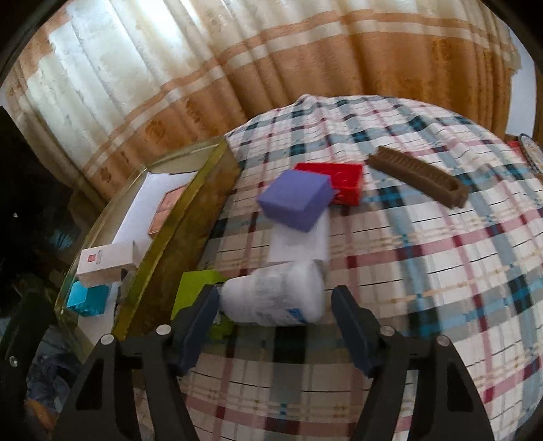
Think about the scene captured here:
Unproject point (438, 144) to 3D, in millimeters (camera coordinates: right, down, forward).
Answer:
(178, -96, 157)

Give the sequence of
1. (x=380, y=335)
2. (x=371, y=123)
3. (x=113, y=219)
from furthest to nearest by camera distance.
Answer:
1. (x=113, y=219)
2. (x=371, y=123)
3. (x=380, y=335)

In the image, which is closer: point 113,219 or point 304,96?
point 113,219

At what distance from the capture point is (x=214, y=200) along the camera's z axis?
21.0 cm

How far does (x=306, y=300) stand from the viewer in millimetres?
91

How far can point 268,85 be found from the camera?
0.432 metres

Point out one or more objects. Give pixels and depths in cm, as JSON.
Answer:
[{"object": "purple box", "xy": [295, 198], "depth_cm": 12.9}, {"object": "white bottle", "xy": [275, 295], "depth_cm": 9.9}, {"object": "brown comb", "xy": [419, 181], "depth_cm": 13.6}, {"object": "red box", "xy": [343, 181], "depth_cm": 15.2}]

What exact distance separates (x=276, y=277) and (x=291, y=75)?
0.499m

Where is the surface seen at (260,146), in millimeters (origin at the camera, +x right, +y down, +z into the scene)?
(-18, -125, 279)

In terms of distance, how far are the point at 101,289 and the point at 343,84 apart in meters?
0.600

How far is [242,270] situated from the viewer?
16.3cm

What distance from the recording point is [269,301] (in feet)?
0.325

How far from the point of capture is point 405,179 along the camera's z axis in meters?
0.148

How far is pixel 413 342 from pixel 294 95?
54.5 centimetres

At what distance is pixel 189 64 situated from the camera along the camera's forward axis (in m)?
0.421

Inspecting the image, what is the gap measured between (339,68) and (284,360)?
1.755ft

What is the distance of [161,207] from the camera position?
0.752 feet

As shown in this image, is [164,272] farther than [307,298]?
Yes
